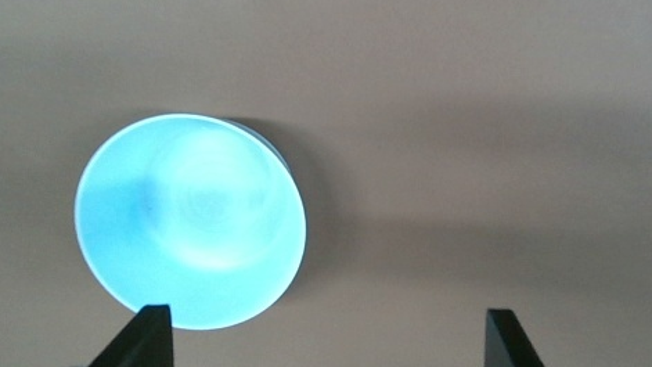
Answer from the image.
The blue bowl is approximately 0.118 metres in width.
